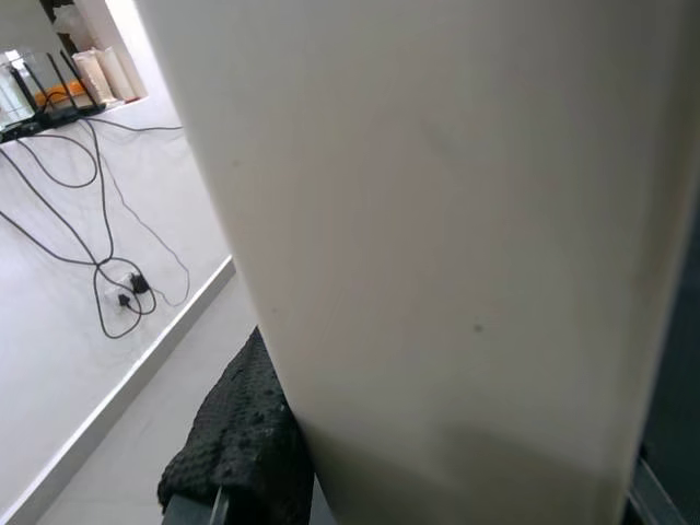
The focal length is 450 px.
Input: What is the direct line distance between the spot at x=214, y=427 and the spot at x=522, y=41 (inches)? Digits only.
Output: 2.5
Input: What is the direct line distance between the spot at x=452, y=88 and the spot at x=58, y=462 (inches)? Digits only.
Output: 52.4
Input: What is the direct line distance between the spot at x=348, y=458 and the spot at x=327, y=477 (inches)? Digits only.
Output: 0.2
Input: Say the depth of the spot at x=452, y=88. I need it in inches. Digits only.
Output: 1.9
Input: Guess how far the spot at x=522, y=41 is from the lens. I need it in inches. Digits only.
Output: 1.8
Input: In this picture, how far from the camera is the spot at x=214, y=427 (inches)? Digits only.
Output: 2.6
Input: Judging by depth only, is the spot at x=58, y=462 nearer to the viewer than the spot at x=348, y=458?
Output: No.
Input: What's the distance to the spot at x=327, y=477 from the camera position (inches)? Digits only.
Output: 2.7
